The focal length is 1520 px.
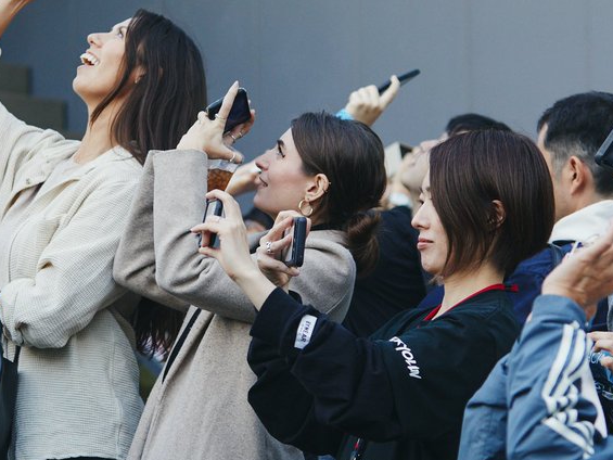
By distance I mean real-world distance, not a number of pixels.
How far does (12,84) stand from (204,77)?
19.2 feet

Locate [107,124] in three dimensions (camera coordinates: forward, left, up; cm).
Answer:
(376, 50, 26)

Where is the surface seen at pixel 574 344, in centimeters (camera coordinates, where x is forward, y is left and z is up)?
(245, -42, -18)

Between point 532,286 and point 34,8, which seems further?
point 34,8

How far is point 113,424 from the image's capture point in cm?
343

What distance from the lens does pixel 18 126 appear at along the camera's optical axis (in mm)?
3943

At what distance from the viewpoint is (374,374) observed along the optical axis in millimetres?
2870

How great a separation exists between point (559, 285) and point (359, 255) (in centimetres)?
108

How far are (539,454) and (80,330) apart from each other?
1394 millimetres

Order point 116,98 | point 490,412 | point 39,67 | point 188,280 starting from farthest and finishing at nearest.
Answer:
point 39,67 > point 116,98 > point 188,280 > point 490,412

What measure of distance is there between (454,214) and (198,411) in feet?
2.29

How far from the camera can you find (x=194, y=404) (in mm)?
3273

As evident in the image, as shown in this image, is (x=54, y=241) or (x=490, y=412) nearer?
(x=490, y=412)

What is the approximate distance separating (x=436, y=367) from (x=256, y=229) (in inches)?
103

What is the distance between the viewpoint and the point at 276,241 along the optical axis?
124 inches

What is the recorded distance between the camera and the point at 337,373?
2.85m

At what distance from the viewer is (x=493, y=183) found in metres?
3.08

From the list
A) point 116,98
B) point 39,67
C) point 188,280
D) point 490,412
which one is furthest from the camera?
point 39,67

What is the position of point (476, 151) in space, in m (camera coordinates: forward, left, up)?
(3.11, -0.34, 0.16)

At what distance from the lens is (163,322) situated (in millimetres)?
3744

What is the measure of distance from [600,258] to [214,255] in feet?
2.85

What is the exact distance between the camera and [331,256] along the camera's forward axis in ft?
11.2

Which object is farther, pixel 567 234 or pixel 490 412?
pixel 567 234
